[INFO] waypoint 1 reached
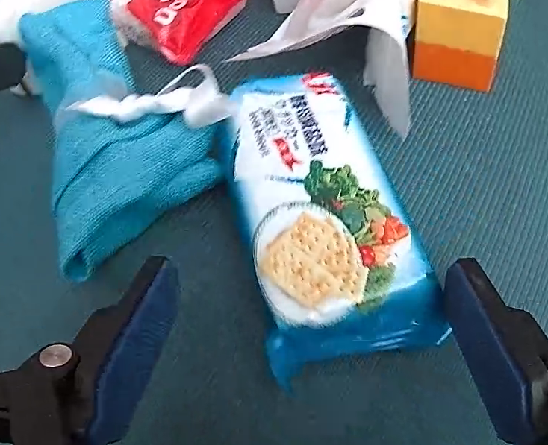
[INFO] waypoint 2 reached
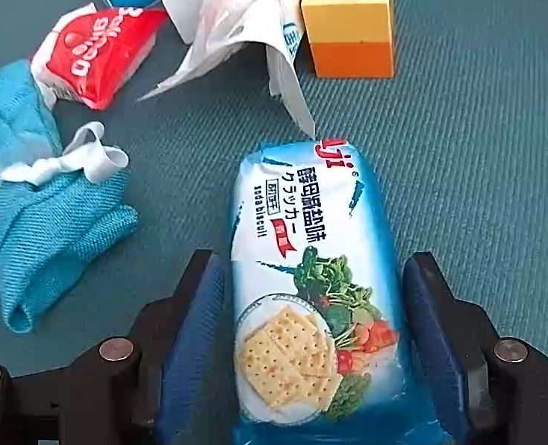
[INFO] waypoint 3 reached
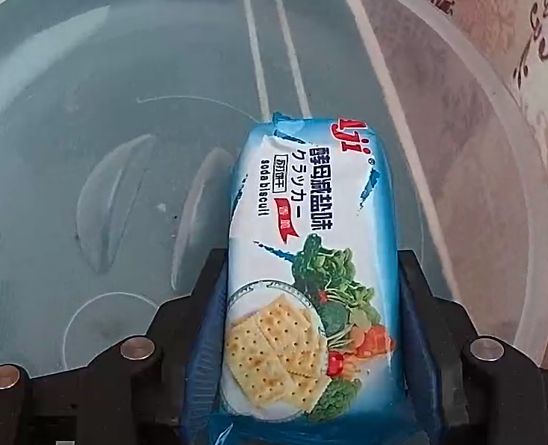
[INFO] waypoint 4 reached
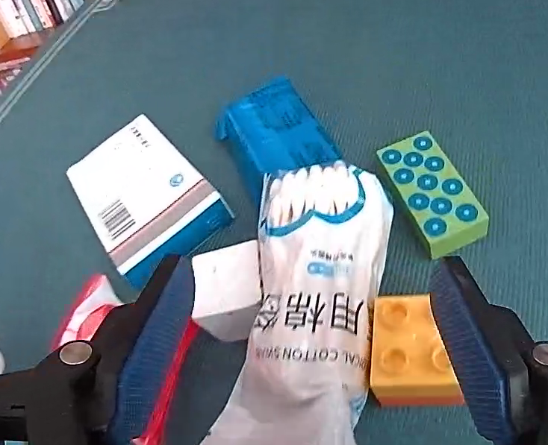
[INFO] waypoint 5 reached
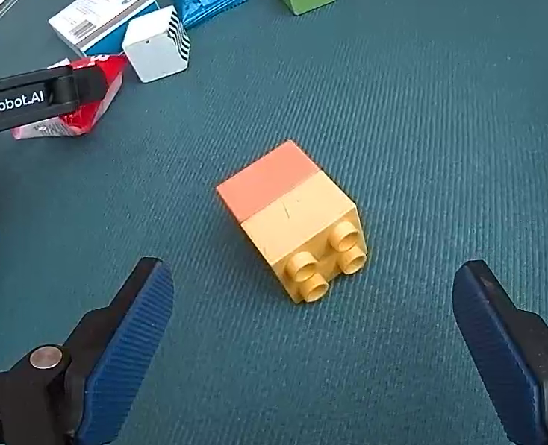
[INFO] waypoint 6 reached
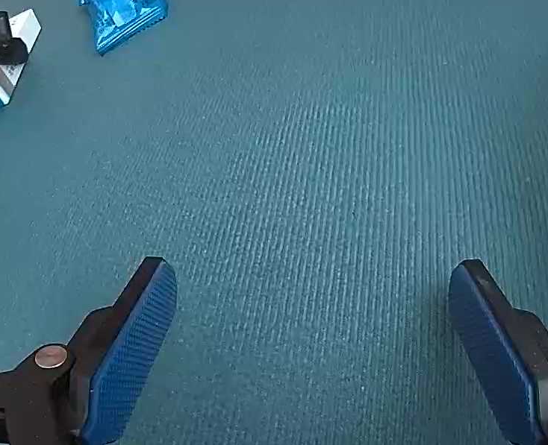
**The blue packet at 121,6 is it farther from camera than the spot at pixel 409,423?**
yes

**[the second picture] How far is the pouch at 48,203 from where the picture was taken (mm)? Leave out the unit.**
132

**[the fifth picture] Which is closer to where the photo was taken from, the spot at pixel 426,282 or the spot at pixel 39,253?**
spot at pixel 426,282

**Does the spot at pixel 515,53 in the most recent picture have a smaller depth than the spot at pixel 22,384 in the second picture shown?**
no

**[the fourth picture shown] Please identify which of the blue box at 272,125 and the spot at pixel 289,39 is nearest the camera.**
blue box at 272,125

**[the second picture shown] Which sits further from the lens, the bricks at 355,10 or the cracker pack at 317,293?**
bricks

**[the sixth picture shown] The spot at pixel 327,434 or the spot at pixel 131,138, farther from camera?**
spot at pixel 131,138

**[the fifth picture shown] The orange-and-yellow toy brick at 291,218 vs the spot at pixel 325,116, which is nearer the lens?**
orange-and-yellow toy brick at 291,218

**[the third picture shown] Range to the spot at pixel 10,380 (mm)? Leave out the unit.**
74

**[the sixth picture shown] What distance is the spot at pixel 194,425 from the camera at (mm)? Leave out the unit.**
126

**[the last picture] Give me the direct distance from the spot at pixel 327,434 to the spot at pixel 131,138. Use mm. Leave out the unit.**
154

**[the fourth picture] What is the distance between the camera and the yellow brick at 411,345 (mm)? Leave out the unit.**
136

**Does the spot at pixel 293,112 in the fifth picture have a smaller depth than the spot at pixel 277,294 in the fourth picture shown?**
no

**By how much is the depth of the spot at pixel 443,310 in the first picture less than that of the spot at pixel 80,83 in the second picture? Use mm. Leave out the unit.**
71

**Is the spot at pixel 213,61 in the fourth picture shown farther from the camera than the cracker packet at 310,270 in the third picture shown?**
yes

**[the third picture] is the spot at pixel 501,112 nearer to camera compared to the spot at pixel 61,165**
yes

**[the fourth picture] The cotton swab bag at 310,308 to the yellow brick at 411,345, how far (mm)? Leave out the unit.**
34

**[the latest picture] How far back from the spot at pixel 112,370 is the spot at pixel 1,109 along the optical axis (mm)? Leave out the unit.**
180

